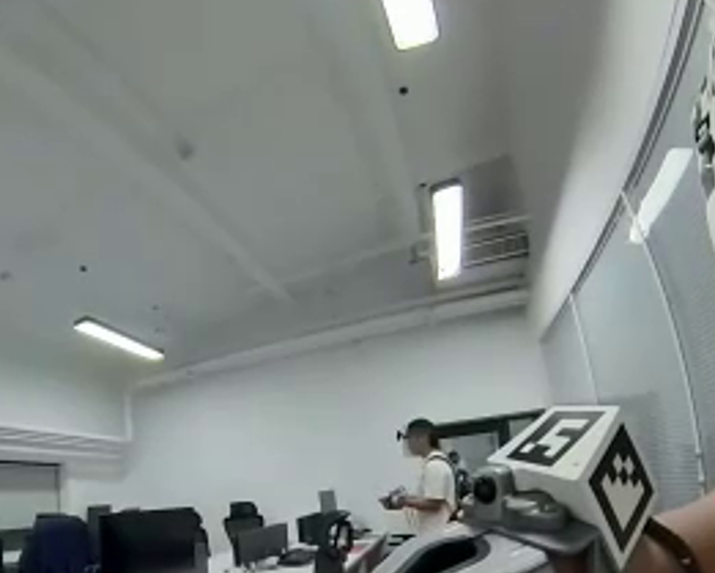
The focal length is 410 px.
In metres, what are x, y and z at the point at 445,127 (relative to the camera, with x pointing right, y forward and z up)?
(0.741, 3.674, 1.306)

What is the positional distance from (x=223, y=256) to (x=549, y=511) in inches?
165.78

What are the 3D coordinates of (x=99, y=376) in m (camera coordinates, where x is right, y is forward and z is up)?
(-3.385, 4.719, -1.044)

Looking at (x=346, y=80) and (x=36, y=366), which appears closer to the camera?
(x=346, y=80)

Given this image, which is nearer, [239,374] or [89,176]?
[89,176]

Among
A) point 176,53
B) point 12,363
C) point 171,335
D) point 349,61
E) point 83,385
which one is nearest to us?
point 176,53

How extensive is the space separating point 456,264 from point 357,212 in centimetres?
108.3

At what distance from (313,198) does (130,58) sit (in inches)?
76.89

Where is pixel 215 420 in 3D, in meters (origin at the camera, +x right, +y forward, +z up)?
(-1.759, 4.840, -1.655)

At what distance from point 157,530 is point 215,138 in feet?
8.892

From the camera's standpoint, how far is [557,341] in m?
3.775

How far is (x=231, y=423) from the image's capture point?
4798mm

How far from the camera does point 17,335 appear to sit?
11.986 ft

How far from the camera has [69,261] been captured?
11.155ft

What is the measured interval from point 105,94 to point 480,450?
15.249 feet

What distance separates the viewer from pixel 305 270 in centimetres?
472.9

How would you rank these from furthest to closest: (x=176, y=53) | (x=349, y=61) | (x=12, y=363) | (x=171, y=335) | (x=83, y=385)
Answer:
(x=171, y=335), (x=83, y=385), (x=12, y=363), (x=349, y=61), (x=176, y=53)

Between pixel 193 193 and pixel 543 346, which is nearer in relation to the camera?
pixel 193 193

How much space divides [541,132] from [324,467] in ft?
12.278

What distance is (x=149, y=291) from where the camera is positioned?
4.225 metres

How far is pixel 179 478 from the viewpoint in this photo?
456.7cm

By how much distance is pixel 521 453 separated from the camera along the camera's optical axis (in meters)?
0.260

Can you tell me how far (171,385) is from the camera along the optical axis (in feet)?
16.902
